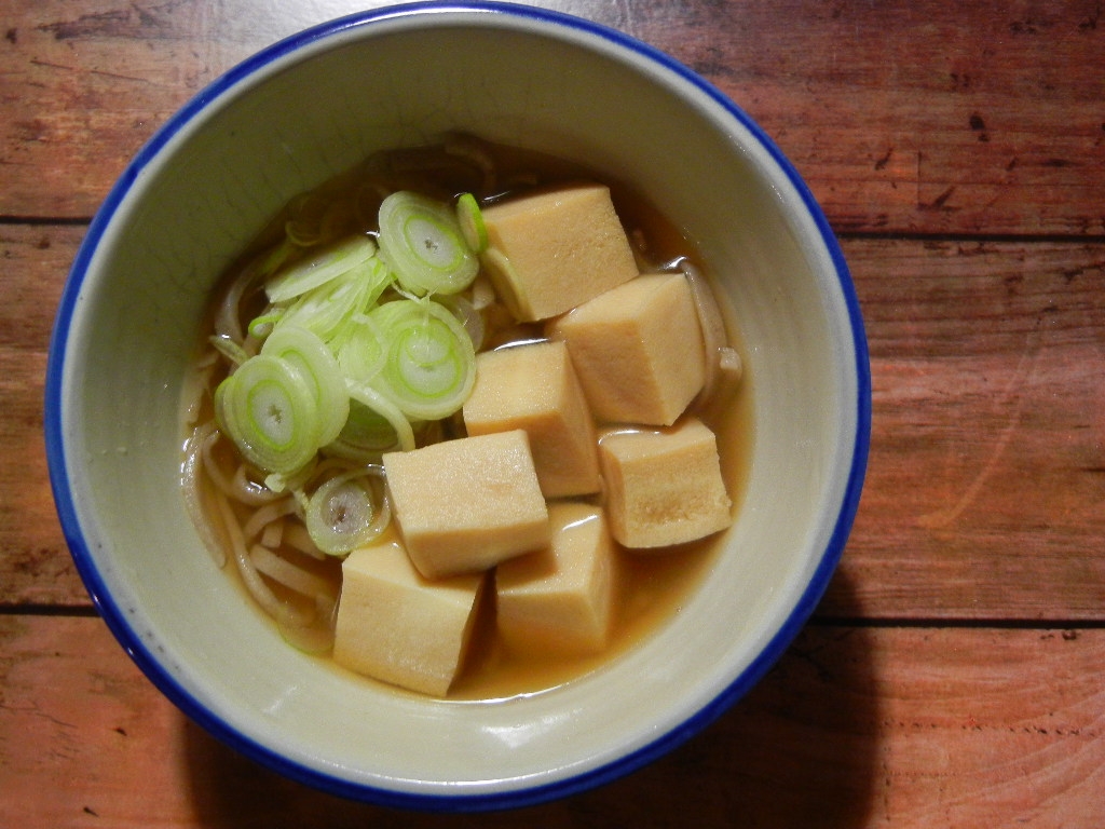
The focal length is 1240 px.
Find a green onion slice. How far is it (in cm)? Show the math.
Location: (424, 358)
Endpoints: (406, 300), (442, 417)
Size in pixels = √((442 - 406)² + (417 - 300)²) = 122 px
Real size ≈ 2.2 cm
Depth = focal length × real size / size in pixels = 1240 × 2.2 / 122 = 22.4 cm
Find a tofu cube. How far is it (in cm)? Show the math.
Location: (467, 502)
Endpoints: (393, 508), (543, 498)
Size in pixels = √((543 - 393)² + (508 - 498)²) = 150 px
Real size ≈ 2.6 cm
Depth = focal length × real size / size in pixels = 1240 × 2.6 / 150 = 21.5 cm
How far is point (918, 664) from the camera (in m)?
0.237
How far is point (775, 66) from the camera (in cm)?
24.6
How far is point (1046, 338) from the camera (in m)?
0.245
